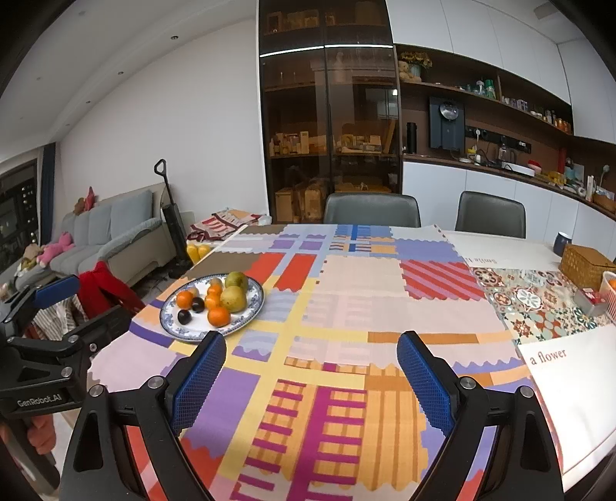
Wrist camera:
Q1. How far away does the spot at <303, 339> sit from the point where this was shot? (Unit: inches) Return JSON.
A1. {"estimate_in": 14.1}

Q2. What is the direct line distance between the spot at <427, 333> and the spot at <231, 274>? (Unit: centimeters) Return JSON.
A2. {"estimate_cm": 38.0}

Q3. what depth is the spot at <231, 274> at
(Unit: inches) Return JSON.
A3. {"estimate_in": 18.0}

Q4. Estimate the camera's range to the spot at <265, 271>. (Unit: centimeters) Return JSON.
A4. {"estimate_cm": 56.4}

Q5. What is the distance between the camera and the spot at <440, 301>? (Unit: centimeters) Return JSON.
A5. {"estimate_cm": 41.7}

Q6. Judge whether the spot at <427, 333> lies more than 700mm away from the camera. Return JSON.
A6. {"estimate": false}

